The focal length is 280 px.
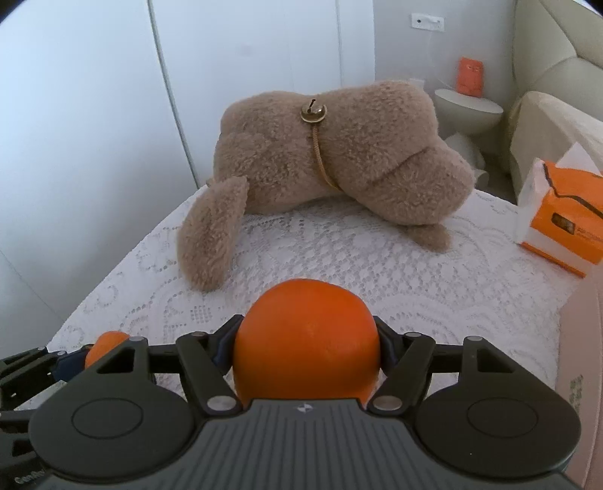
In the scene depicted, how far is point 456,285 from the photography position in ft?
0.636

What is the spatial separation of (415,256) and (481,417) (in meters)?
0.183

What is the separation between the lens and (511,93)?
0.916 m

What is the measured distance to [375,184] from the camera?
198mm

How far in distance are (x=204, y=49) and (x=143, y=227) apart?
0.391 m

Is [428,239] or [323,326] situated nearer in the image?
[323,326]

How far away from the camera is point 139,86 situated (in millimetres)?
361

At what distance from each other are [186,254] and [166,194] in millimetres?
377

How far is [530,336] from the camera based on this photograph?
15.3 centimetres

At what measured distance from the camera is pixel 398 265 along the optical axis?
0.698ft

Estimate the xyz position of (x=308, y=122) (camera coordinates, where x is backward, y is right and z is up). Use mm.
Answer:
(-186, 0, 99)

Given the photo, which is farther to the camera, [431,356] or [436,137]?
[436,137]

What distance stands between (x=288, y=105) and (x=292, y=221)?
0.328 feet

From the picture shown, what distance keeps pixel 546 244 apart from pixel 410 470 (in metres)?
0.243

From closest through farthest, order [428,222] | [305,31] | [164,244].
[428,222], [164,244], [305,31]

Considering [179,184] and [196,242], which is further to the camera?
[179,184]

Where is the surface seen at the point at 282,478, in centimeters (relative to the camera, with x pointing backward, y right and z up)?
(-3.6, -0.4, -3.7)

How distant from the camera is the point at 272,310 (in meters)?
0.101

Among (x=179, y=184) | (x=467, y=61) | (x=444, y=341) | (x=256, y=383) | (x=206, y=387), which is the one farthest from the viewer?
(x=467, y=61)

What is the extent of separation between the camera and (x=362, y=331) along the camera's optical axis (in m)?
0.099

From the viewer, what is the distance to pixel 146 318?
7.89 inches

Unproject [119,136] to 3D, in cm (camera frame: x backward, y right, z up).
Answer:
(-37.1, -32.3, 21.2)

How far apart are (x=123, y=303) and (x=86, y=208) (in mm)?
283
